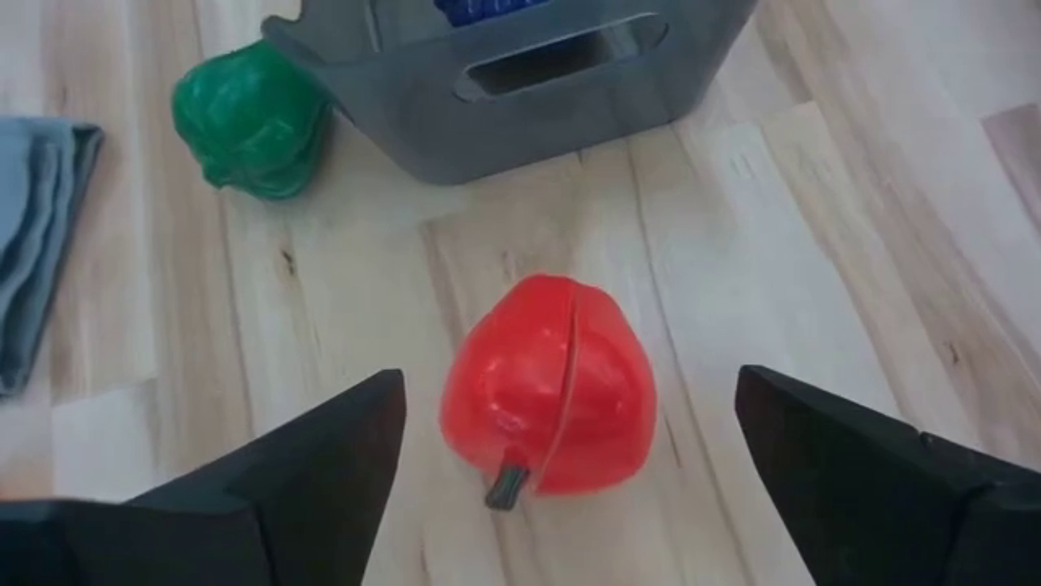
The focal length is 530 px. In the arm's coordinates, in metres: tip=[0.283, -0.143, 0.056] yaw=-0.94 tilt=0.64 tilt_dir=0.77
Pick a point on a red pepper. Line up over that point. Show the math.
Red pepper: at (550, 401)
Spot straight below the gripper: (574, 393)
Error right in the picture ≈ -0.006 m
Error up in the picture ≈ -0.002 m
Picture right, in the arm's axes = (cos(yaw), sin(yaw)) = (cos(-0.94), sin(-0.94)) = (0.590, -0.808)
Picture up, in the arm's axes = (-sin(yaw), cos(yaw)) = (0.808, 0.590)
Move = error right * picture right + error up * picture up = -0.006 * (0.590, -0.808) + (-0.002) * (0.808, 0.590) = (-0.005, 0.004) m
Target = tip + move = (0.283, -0.143) + (-0.005, 0.004) = (0.278, -0.139) m
Length of the move = sqrt((-0.005)^2 + 0.004^2) = 0.006 m
Lined up already (within 0.02 m)? 0.006 < 0.02, so yes
